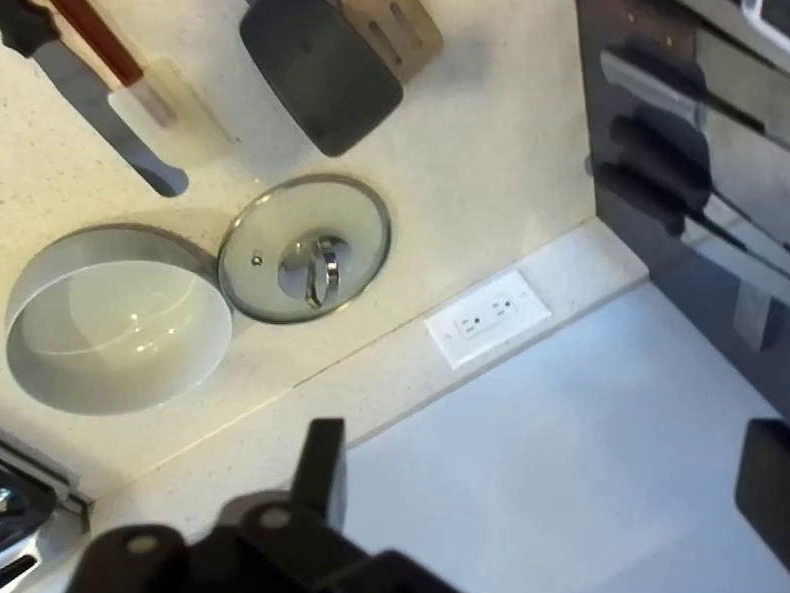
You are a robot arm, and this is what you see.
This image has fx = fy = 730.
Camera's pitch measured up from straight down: 51°
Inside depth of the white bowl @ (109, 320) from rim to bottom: 4.3 cm
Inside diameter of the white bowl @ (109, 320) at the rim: 16.5 cm
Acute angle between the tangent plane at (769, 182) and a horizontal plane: 88°
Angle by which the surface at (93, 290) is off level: 2°
